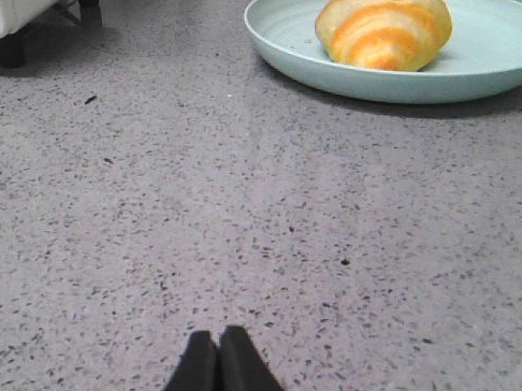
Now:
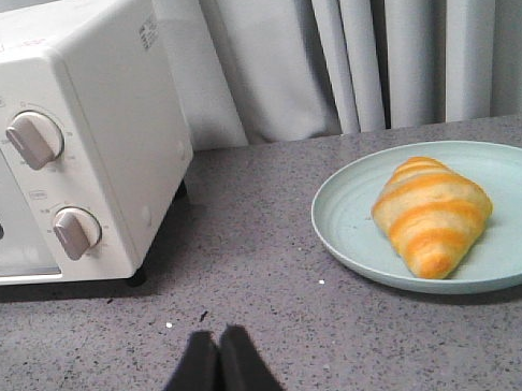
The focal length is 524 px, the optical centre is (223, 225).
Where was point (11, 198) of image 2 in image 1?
out of view
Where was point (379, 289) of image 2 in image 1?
[310, 96]
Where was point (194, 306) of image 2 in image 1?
[81, 91]
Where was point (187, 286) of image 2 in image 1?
[77, 74]
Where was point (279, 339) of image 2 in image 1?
[181, 127]
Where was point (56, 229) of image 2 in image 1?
out of view
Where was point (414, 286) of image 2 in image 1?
[352, 80]
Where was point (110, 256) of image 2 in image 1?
out of view
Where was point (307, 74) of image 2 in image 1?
out of view
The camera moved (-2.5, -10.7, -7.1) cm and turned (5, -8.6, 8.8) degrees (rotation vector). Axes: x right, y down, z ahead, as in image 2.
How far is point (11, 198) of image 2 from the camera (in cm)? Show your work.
Match in image 1: out of view, so can't triangulate
Depth ~ 39.9 cm
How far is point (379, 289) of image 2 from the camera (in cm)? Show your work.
Match in image 1: (310, 96)
Lens distortion: small
Without the rotation = (310, 96) rotated by (-5, 8.6, -8.8) degrees = (373, 122)
Parallax in y = 122 - 289 = -167 px
Pixels from centre = 122 - 225 = -103 px
Depth = (focal length * move down - pixels from centre * move ahead) / parallax = (524 * (-10.7) - (-103) * (-7.1)) / (-167) = (-5606.8 - 731.3) / (-167) = -6338.1 / (-167) = 38.0 cm
